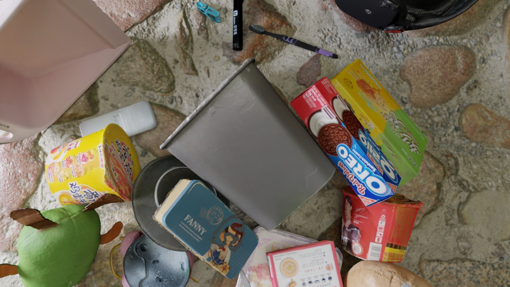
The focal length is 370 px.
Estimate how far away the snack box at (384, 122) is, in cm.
65.3
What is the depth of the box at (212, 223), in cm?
58.4
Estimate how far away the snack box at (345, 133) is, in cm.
57.2
